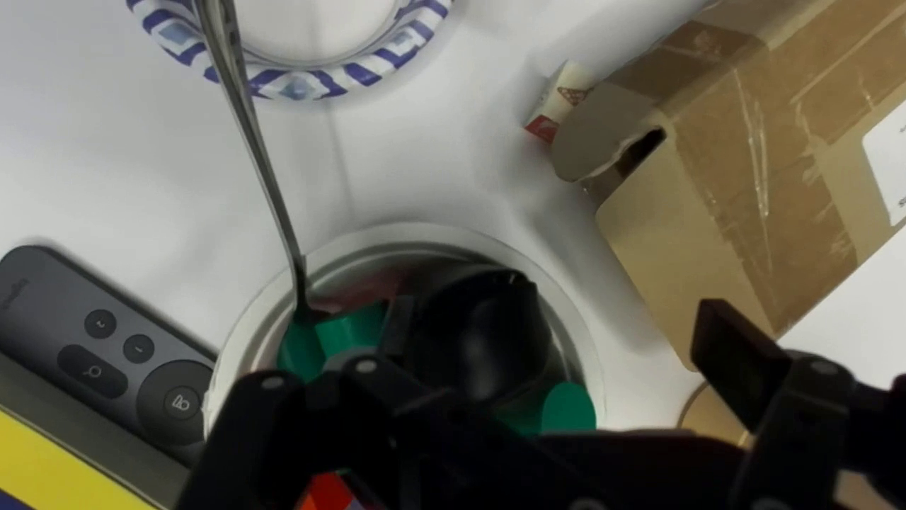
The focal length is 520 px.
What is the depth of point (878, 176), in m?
0.231
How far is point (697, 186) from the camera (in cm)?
20.4
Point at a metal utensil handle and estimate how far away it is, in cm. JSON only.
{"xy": [258, 149], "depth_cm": 17.9}
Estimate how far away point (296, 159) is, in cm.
25.5
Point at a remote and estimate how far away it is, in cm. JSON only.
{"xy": [92, 341], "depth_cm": 23.7}
